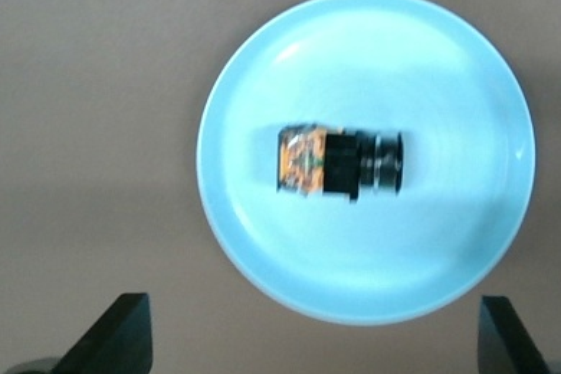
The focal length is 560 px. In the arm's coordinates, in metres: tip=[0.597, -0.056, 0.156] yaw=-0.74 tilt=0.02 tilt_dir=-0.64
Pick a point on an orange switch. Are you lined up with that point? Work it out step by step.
Orange switch: pixel (341, 163)
Spot straight below the gripper: (328, 199)
Offset right in the picture ≈ 0.009 m
Offset up in the picture ≈ 0.026 m
Picture right, in the arm's axes = (cos(yaw), sin(yaw)) = (cos(-0.74), sin(-0.74)) = (0.738, -0.674)
Picture up, in the arm's axes = (-sin(yaw), cos(yaw)) = (0.674, 0.738)
Move = offset right × picture right + offset up × picture up = 0.009 × (0.738, -0.674) + 0.026 × (0.674, 0.738) = (0.024, 0.013) m
Goal = tip + move = (0.597, -0.056) + (0.024, 0.013) = (0.621, -0.043) m
Length of the move = √(0.024² + 0.013²) = 0.027 m
Lined up (within 0.02 m)? 0.027 ≥ 0.02, so no
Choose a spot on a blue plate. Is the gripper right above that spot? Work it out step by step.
Blue plate: pixel (461, 240)
Spot straight below the gripper: (328, 199)
Offset right in the picture ≈ 0.077 m
Offset up in the picture ≈ -0.025 m
Picture right, in the arm's axes = (cos(yaw), sin(yaw)) = (cos(-0.74), sin(-0.74)) = (0.738, -0.674)
Picture up, in the arm's axes = (-sin(yaw), cos(yaw)) = (0.674, 0.738)
Move = offset right × picture right + offset up × picture up = 0.077 × (0.738, -0.674) + (-0.025) × (0.674, 0.738) = (0.040, -0.070) m
Goal = tip + move = (0.597, -0.056) + (0.040, -0.070) = (0.637, -0.126) m
Length of the move = √(0.040² + (-0.070)²) = 0.081 m
Lined up (within 0.02 m)? 0.081 ≥ 0.02, so no
